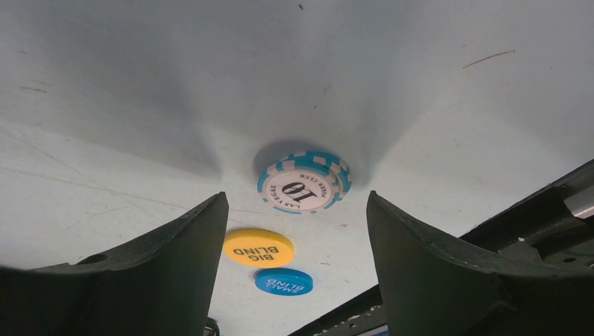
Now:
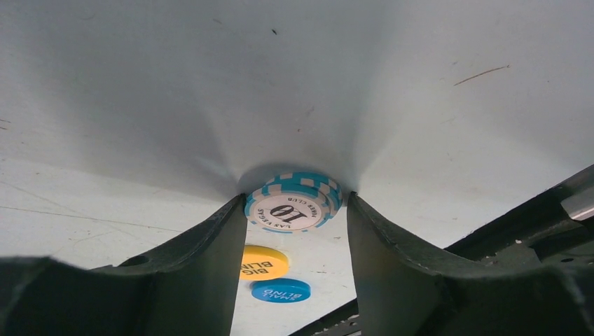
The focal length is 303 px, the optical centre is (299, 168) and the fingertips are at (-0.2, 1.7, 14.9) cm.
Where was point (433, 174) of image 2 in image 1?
[440, 160]
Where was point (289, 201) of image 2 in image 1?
[301, 178]
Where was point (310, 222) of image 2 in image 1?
[319, 203]
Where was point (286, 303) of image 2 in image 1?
[288, 296]
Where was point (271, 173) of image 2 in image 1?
[286, 150]
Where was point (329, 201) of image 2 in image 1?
[339, 181]
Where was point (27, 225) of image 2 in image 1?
[50, 194]
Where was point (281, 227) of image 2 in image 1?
[291, 207]
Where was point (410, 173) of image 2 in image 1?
[418, 159]
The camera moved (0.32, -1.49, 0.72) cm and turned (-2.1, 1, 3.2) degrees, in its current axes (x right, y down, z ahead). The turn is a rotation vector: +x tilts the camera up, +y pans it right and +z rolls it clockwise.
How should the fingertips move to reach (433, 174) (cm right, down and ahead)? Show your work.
Match in image 1: (440, 160)
Lens distortion: small
Corrected for the turn = (440, 160) rotated by (2.1, -1, -3.2) degrees = (433, 141)
Shift in y = 141 - 174 = -33 px
Pixels from centre = 141 - 168 = -27 px
Depth = (focal length * move down - pixels from centre * move ahead) / shift = (303 * (-1.49) - (-27) * 0.72) / (-33) = (-451.47 - (-19.44)) / (-33) = -432.03 / (-33) = 13.1 cm
Right of the camera = (x - centre x) * depth / focal length = (433 - 299) * 13.1 / 303 = 5.8 cm
Down from the camera = (y - centre y) * depth / focal length = (174 - 168) * 13.1 / 303 = 0.3 cm
Offset = (right, down, depth) - fingertips = (5.8, 0.3, 13.1) - (-0.2, 1.7, 14.9) = (6.0, -1.4, -1.8) cm
Between the fingers? no
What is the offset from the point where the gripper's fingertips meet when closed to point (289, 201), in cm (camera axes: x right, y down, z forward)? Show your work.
Match in image 1: (301, 178)
Lens distortion: small
Corrected for the turn = (301, 178) rotated by (2.1, -1, -3.2) degrees = (296, 167)
Shift in y = 167 - 201 = -34 px
Pixels from centre = 167 - 168 = -1 px
Depth = (focal length * move down - pixels from centre * move ahead) / shift = (303 * (-1.49) - (-1) * 0.72) / (-34) = (-451.47 - (-0.72)) / (-34) = -450.75 / (-34) = 13.3 cm
Right of the camera = (x - centre x) * depth / focal length = (289 - 299) * 13.3 / 303 = -0.4 cm
Down from the camera = (y - centre y) * depth / focal length = (201 - 168) * 13.3 / 303 = 1.4 cm
Offset = (right, down, depth) - fingertips = (-0.4, 1.4, 13.3) - (-0.2, 1.7, 14.9) = (-0.2, -0.3, -1.6) cm
Between the fingers? maybe
